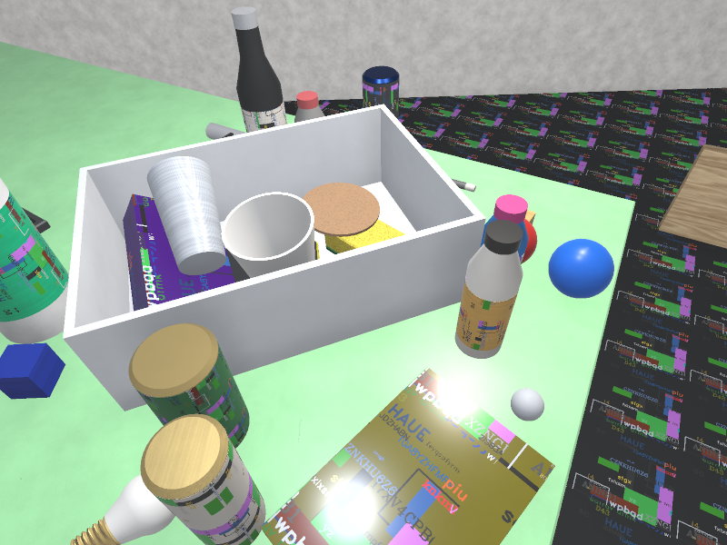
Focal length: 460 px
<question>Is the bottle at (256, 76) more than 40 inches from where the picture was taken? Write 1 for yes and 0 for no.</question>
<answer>0</answer>
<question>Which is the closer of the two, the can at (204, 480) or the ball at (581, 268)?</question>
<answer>The can.</answer>
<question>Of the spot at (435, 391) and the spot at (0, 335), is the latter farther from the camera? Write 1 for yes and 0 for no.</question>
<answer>1</answer>
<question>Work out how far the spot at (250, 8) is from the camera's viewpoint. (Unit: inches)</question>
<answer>Approximately 22.4 inches.</answer>
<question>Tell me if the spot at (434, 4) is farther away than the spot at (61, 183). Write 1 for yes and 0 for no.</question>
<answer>1</answer>
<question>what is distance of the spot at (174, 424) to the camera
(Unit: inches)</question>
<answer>Approximately 11.7 inches.</answer>
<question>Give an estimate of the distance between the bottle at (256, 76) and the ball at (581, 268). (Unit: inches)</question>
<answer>Approximately 18.0 inches.</answer>
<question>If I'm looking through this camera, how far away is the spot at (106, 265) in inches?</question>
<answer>Approximately 19.7 inches.</answer>
